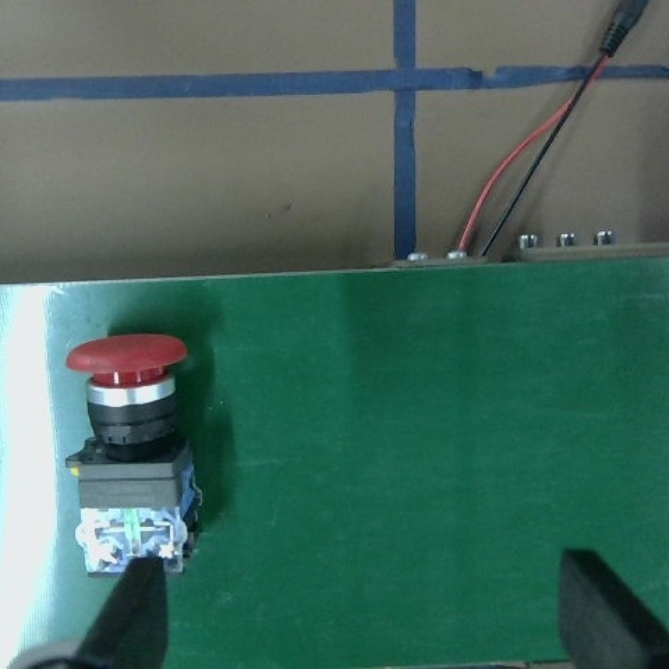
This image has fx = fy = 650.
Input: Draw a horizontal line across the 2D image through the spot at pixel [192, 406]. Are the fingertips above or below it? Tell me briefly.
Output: The fingertips appear below the spot at pixel [192, 406] in the 2D image.
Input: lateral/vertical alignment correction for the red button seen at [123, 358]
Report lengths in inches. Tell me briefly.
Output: Correction is 3.0 inches to the left and 1.7 inches up.
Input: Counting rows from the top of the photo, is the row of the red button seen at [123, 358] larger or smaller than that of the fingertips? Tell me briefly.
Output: The row number is smaller for the red button seen at [123, 358].
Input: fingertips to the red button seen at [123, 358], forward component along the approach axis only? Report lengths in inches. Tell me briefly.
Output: 2.6 inches from the fingertips.
